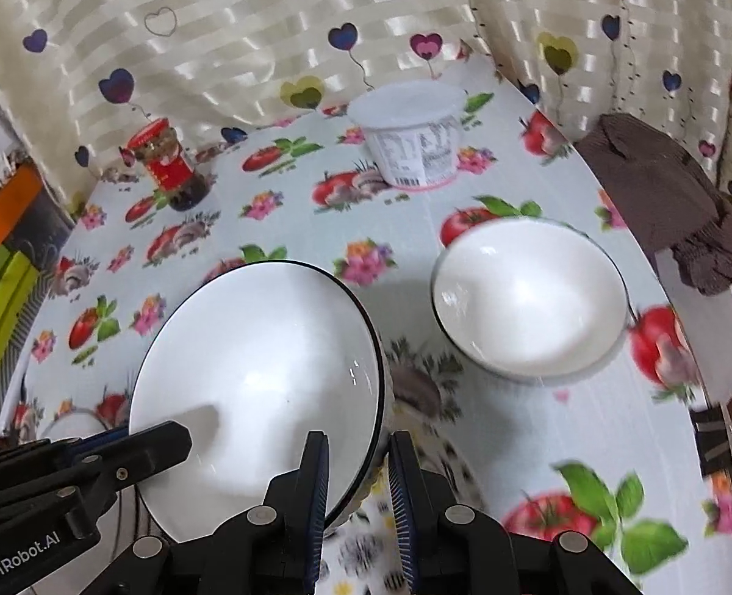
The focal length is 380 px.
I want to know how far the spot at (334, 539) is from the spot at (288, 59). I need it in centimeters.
Around 59.9 centimeters

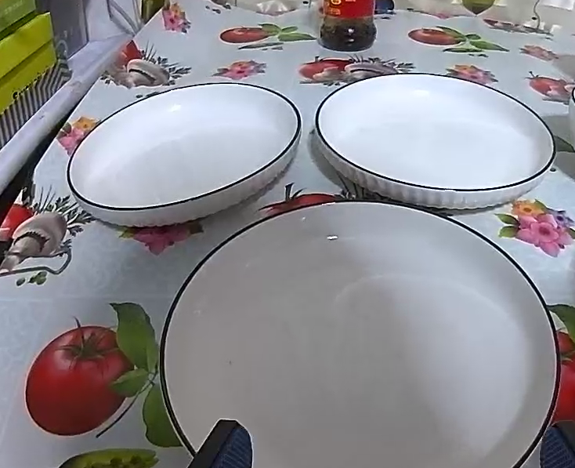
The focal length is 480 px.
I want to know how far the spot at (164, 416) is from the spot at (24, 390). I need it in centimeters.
Around 9.1 centimeters

